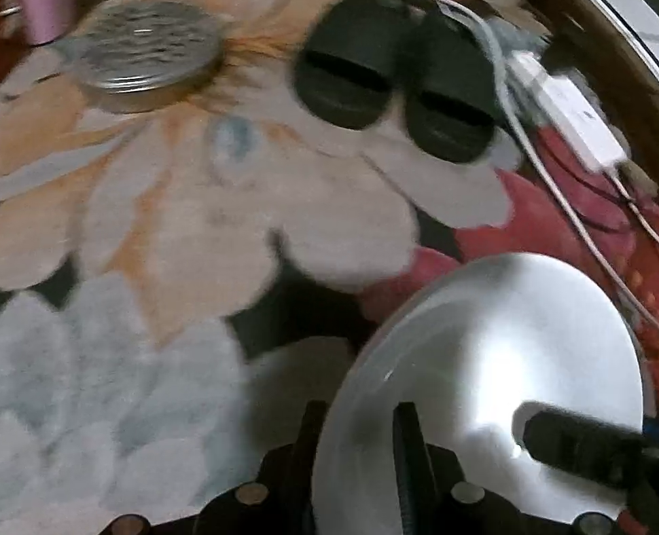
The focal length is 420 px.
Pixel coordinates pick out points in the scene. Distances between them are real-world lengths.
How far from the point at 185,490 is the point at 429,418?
0.551 feet

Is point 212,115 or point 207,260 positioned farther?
point 212,115

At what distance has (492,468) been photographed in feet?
0.42

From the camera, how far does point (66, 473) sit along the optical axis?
7.79 inches

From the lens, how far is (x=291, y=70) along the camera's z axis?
360 mm

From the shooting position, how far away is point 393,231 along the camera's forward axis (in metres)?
0.32

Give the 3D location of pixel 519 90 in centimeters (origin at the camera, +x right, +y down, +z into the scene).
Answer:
(22.3, -22.1, 43.8)

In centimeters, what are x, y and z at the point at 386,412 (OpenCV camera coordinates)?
(1.8, 4.6, 12.7)

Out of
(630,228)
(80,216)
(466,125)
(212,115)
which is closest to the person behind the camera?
(80,216)

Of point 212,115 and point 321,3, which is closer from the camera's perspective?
point 212,115

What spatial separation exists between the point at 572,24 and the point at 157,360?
54.5 cm

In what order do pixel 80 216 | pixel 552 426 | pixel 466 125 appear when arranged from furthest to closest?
pixel 466 125, pixel 80 216, pixel 552 426

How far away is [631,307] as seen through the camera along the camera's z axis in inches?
14.06

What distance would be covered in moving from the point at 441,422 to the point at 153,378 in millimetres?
181

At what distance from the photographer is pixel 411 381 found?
0.13 meters

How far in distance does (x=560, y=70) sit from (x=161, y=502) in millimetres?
593

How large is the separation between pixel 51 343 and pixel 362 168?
265 mm

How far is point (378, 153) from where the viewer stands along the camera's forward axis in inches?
13.50

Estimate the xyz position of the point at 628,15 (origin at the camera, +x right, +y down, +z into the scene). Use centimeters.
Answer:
(46.4, -43.2, 45.6)

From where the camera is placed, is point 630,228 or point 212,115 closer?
point 212,115

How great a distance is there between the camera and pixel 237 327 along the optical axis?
0.26 metres

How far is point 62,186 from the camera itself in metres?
0.27

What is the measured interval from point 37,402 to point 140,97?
235mm
